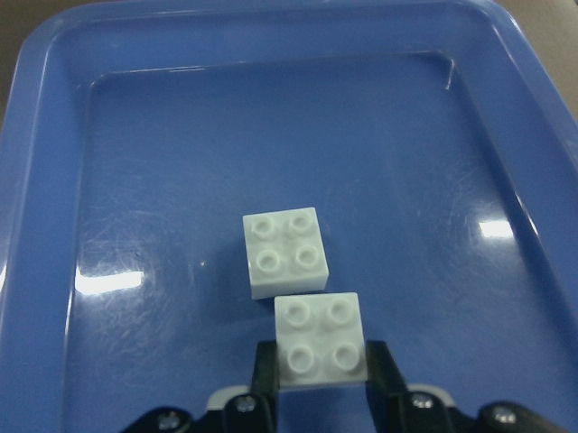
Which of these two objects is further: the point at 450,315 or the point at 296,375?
the point at 450,315

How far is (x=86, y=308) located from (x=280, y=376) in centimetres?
9.1

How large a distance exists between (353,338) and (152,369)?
3.23 inches

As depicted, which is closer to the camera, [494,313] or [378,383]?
[378,383]

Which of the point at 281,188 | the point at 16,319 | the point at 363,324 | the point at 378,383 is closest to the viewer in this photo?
the point at 378,383

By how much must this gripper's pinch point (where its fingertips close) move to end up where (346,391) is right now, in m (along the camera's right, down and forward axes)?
(0.010, 0.013, 0.008)

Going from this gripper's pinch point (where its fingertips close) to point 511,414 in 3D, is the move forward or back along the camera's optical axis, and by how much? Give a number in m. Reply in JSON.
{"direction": "back", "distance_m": 0.055}

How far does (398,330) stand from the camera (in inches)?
7.10

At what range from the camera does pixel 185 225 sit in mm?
200

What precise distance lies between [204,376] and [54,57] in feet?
0.580

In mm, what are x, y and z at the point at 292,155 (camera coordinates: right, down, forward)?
(1, -32, 222)

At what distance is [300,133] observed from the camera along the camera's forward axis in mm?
229

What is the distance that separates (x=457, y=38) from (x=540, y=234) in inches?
5.05

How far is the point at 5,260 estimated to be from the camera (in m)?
0.157

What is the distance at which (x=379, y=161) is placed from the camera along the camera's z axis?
0.222 metres

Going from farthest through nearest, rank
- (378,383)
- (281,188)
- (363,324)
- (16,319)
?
(281,188), (363,324), (16,319), (378,383)

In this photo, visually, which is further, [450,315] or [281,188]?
[281,188]

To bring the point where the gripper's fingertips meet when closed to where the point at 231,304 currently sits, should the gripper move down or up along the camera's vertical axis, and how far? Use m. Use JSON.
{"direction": "up", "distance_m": 0.019}

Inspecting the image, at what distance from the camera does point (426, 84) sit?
25.1 centimetres

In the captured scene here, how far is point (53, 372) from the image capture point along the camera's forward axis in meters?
0.164

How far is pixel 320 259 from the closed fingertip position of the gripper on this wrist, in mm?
42

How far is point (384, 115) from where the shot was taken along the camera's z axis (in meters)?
0.238

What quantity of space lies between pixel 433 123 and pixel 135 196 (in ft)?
0.543

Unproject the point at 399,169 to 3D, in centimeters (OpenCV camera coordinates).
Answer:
(5.7, -2.5, 22.1)

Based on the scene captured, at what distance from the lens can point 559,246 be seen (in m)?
0.193

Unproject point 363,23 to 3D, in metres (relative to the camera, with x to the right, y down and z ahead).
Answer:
(0.043, -0.113, 0.246)

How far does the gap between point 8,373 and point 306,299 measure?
0.107 m
